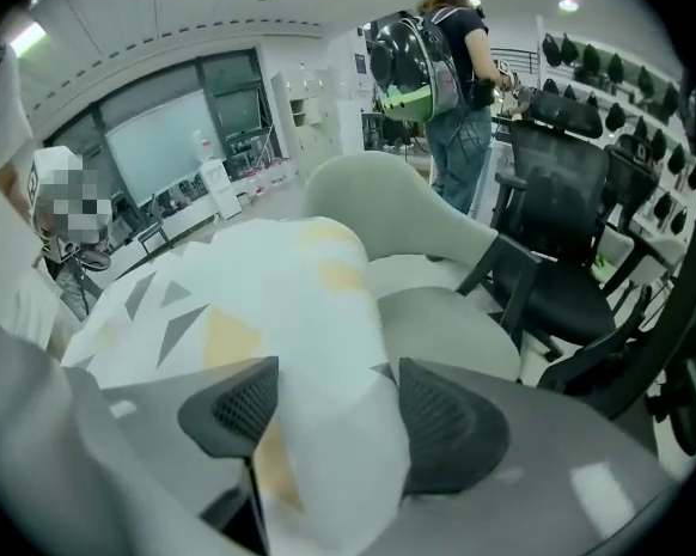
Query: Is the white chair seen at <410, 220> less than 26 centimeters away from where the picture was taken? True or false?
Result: false
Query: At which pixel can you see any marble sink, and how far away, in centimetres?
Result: no marble sink visible
